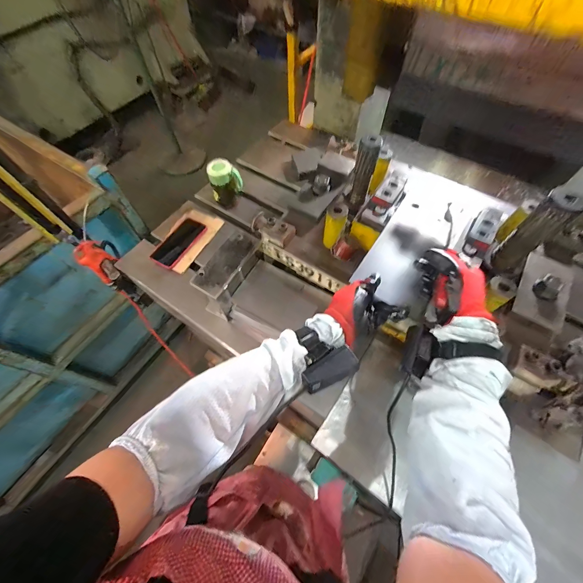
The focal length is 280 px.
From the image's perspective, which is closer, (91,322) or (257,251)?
(257,251)

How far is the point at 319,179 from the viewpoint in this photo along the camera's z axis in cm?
64.7

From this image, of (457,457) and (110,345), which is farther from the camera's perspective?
(110,345)

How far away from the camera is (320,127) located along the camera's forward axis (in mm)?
1000

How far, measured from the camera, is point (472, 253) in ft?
1.59

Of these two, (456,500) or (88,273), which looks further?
(88,273)

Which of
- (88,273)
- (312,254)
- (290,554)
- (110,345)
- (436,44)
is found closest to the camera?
(436,44)

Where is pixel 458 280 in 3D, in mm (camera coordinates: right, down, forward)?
(210, -14, 353)

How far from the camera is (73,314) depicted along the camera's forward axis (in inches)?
41.79

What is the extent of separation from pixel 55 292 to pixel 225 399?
3.205 feet

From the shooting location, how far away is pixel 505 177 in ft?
3.87

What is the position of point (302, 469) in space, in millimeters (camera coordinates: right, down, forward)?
(48, 770, 1233)

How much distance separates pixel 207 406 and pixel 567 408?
0.69m

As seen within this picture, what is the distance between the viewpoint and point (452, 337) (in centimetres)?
33.9

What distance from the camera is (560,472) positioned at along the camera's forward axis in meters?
0.53

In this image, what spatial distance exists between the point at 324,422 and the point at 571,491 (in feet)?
1.50

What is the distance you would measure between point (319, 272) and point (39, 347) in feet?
3.52

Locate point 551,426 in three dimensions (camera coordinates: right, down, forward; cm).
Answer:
(49.8, 25.8, 54.1)

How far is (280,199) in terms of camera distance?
2.743 ft

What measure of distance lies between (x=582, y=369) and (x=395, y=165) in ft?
2.30

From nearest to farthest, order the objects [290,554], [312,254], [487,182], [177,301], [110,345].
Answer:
[290,554] < [312,254] < [177,301] < [487,182] < [110,345]

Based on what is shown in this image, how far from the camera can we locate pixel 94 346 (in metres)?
1.22

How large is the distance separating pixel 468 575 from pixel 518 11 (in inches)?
13.53
